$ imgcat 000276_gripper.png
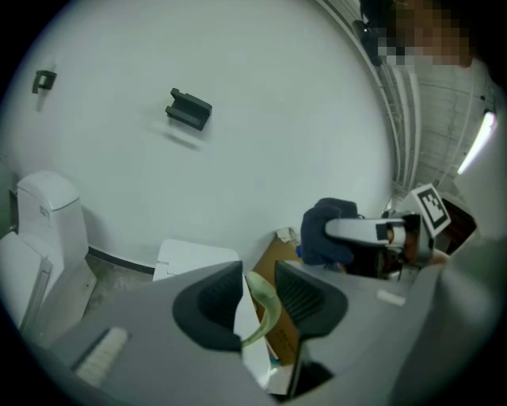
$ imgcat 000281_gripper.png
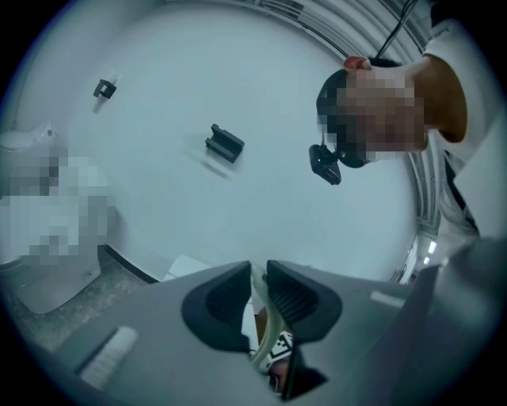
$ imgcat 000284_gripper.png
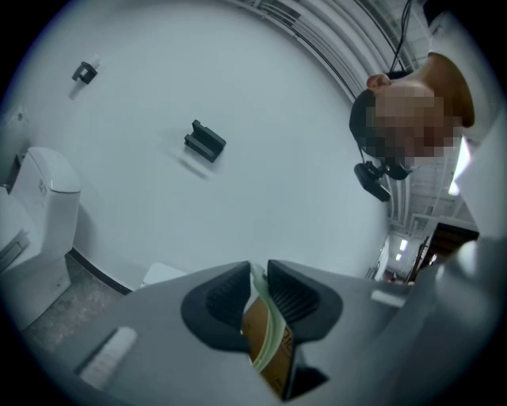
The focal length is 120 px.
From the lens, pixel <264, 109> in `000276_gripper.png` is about 0.508m away.
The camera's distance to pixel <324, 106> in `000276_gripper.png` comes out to 0.594m.
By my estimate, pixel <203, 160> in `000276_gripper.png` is 0.523m from the camera.
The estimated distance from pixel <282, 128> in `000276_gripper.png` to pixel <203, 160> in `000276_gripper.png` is 0.444m.
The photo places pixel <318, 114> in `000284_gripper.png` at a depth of 0.774m.
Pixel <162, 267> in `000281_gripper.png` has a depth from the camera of 0.599m.
